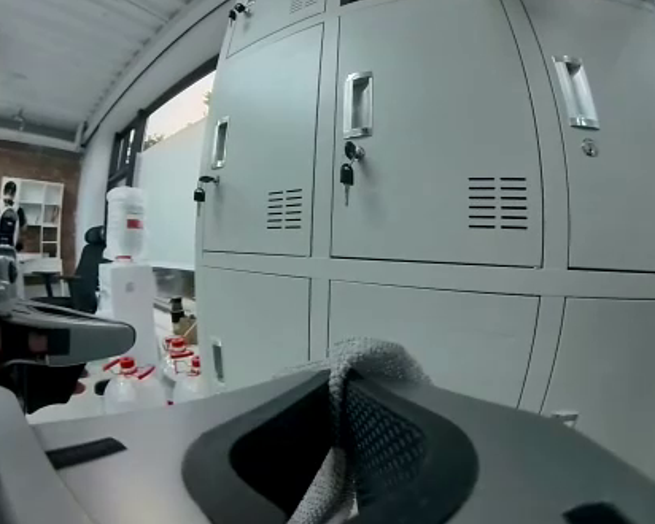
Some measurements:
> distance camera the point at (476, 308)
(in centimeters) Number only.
24.6
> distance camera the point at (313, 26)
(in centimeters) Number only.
32.8
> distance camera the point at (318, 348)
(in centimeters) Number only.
34.6
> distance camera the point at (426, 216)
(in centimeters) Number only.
26.9
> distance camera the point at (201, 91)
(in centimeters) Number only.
182.0
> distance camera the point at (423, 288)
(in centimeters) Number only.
27.7
